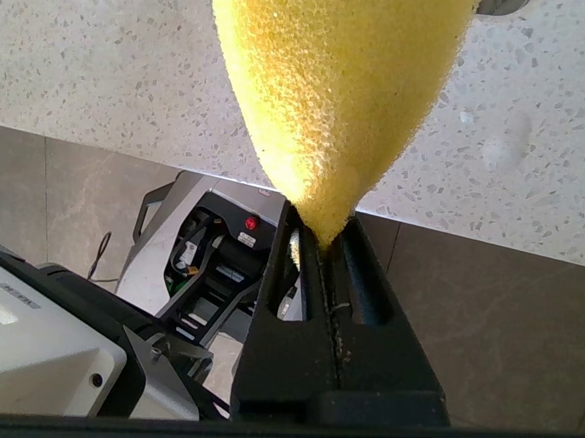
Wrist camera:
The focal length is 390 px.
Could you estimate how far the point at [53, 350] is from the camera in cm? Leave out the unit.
26.6
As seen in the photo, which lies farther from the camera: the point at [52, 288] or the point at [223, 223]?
point at [223, 223]
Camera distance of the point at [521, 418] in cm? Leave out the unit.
103.3
